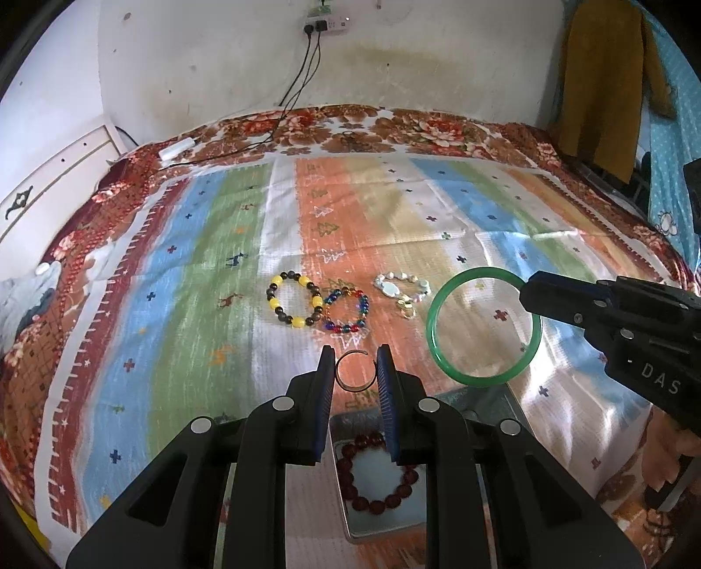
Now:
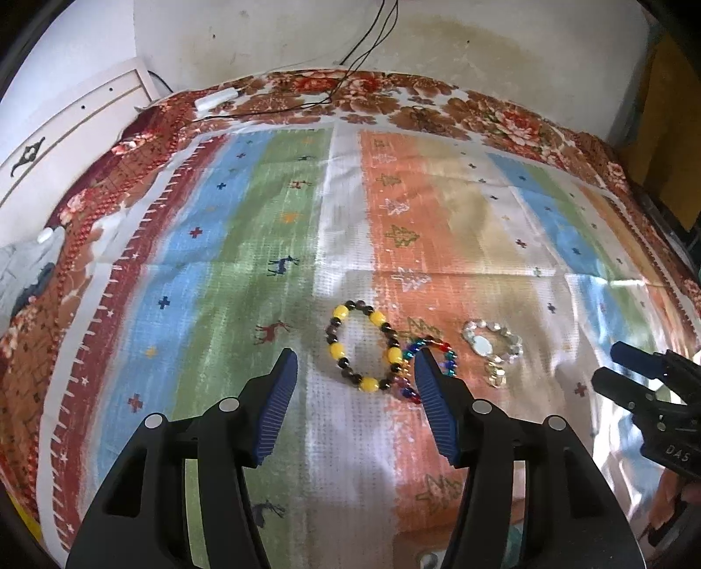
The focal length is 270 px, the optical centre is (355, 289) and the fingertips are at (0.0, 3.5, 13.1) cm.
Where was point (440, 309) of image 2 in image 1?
[355, 271]
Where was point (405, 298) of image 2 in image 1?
[326, 267]
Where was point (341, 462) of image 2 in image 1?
[280, 377]
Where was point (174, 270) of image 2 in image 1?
[157, 276]
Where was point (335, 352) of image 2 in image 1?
[272, 304]
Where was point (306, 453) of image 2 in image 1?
[252, 372]
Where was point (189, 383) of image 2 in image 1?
[170, 342]
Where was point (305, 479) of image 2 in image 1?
[252, 392]
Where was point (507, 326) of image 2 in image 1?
[414, 275]
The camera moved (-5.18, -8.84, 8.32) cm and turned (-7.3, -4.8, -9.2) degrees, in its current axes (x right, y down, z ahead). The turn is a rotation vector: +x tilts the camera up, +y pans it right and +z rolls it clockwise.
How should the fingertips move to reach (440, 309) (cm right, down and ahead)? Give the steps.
Match in image 1: (355, 271)
Lens distortion: small
Without the rotation = (355, 271) rotated by (7.3, 4.8, 9.2) degrees = (384, 238)
Shift in y = 238 - 309 = -71 px
Pixels from centre = 238 - 289 = -51 px
Depth = (focal length * move down - pixels from centre * move ahead) / shift = (270 * (-8.84) - (-51) * 8.32) / (-71) = (-2386.8 - (-424.32)) / (-71) = -1962.48 / (-71) = 27.6 cm
Right of the camera ~ 9.0 cm
Down from the camera ~ 2.1 cm
From the fingertips = (right, down, depth) - fingertips = (9.0, 2.1, 27.6) - (0.0, 3.5, 13.1) = (9.0, -1.4, 14.5) cm
Between the fingers? no
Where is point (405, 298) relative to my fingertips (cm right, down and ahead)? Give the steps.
Match in image 1: (326, 267)
Lens distortion: small
Without the rotation = (326, 267) rotated by (7.3, 4.8, 9.2) degrees = (355, 230)
Shift in y = 230 - 298 = -68 px
Pixels from centre = 230 - 289 = -59 px
Depth = (focal length * move down - pixels from centre * move ahead) / shift = (270 * (-8.84) - (-59) * 8.32) / (-68) = (-2386.8 - (-490.88)) / (-68) = -1895.92 / (-68) = 27.9 cm
Right of the camera = (x - centre x) * depth / focal length = (405 - 355) * 27.9 / 270 = 5.2 cm
Down from the camera = (y - centre y) * depth / focal length = (298 - 289) * 27.9 / 270 = 0.9 cm
From the fingertips = (right, down, depth) - fingertips = (5.2, 0.9, 27.9) - (0.0, 3.5, 13.1) = (5.2, -2.6, 14.8) cm
Between the fingers? no
